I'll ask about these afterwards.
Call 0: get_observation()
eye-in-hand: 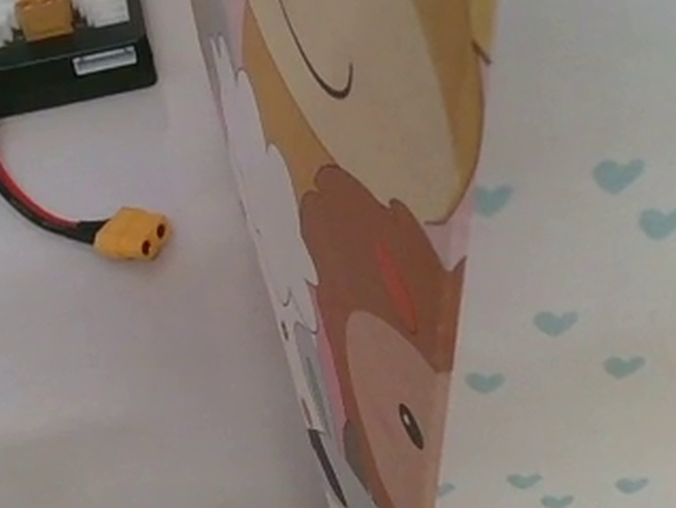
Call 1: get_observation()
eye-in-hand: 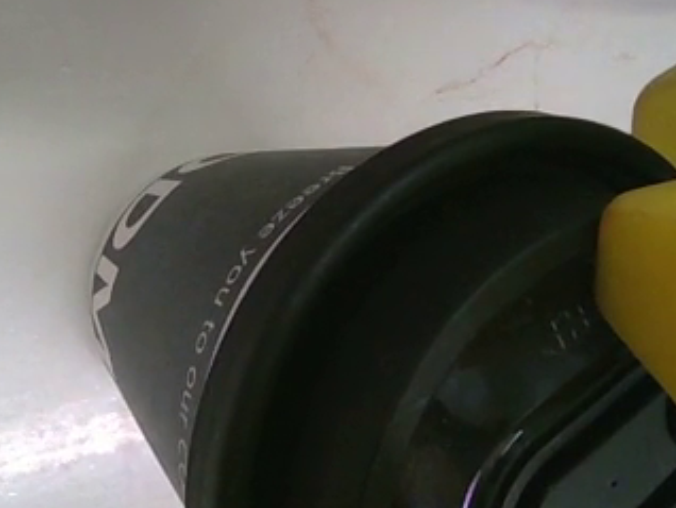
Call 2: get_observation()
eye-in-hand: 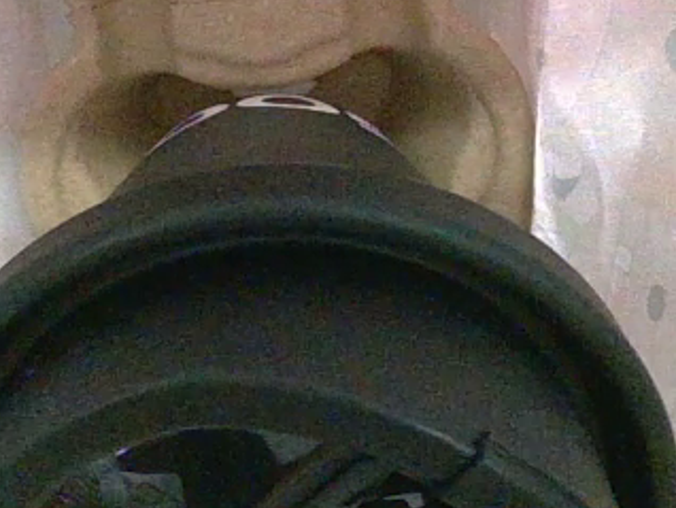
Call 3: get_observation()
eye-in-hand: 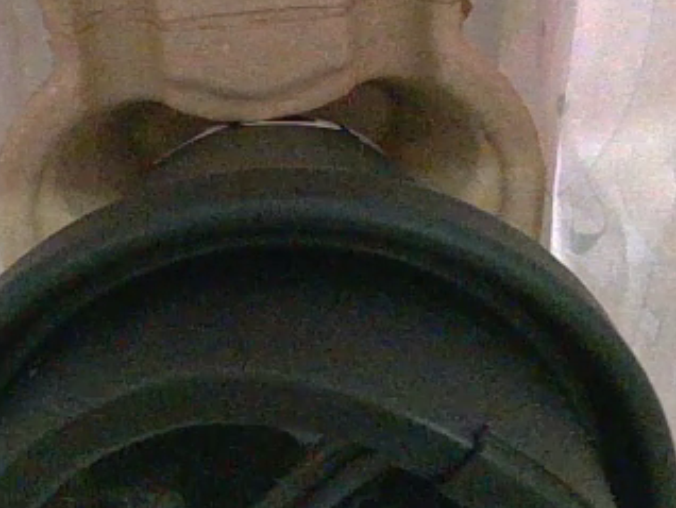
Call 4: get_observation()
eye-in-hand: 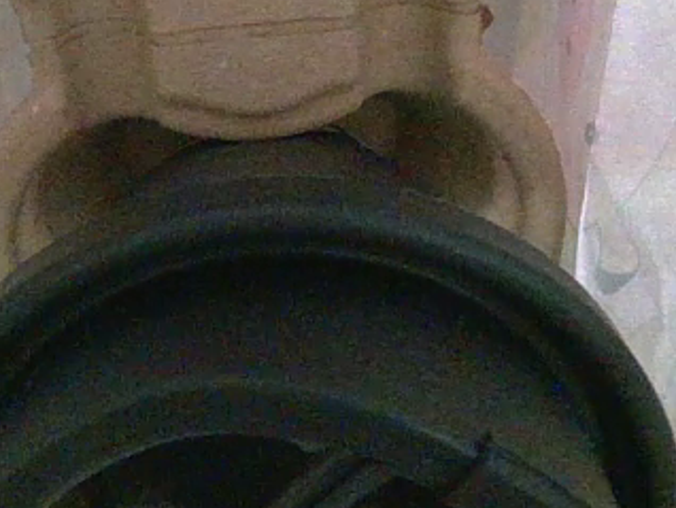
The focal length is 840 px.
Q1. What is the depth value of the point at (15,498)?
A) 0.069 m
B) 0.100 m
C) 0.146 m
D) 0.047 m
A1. A

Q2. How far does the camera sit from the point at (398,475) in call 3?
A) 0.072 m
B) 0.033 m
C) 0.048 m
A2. A

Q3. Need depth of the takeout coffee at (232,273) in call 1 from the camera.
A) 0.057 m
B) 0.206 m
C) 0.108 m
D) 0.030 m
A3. C

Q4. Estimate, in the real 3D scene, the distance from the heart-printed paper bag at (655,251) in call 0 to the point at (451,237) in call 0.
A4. 0.018 m

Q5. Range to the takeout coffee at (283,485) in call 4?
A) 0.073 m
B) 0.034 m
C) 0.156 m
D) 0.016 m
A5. A

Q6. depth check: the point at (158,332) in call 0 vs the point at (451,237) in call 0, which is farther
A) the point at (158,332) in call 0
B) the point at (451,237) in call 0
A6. A

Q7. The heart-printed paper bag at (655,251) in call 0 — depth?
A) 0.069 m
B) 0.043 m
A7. A

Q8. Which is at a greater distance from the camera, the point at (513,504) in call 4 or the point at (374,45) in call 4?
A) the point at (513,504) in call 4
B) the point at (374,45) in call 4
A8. B

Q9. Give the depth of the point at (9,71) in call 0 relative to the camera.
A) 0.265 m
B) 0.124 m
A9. A

